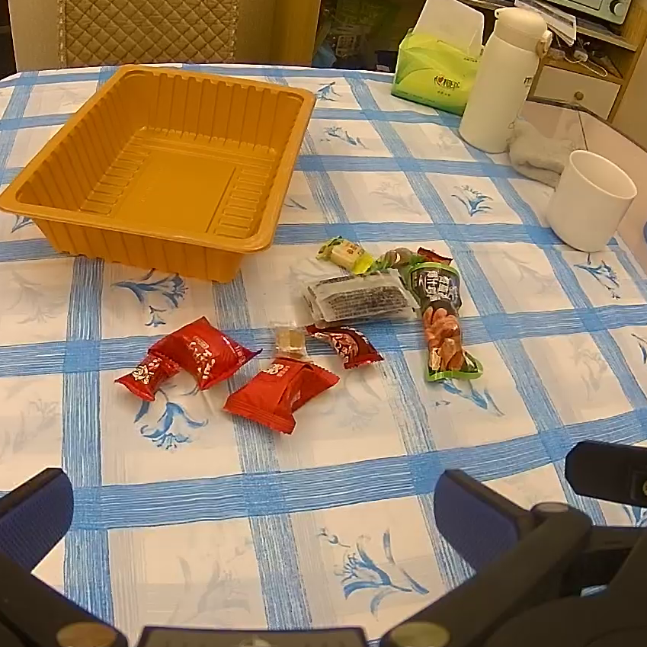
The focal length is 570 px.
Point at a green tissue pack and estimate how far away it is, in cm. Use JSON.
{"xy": [435, 72], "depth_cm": 66.7}
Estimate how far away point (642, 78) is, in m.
1.12
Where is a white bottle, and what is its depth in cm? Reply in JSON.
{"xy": [520, 37], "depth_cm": 52.6}
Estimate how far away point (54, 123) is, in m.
0.60
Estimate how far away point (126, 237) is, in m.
0.41
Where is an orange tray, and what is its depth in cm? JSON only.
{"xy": [173, 168], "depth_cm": 54.8}
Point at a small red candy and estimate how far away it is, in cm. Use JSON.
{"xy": [270, 398], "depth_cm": 35.9}
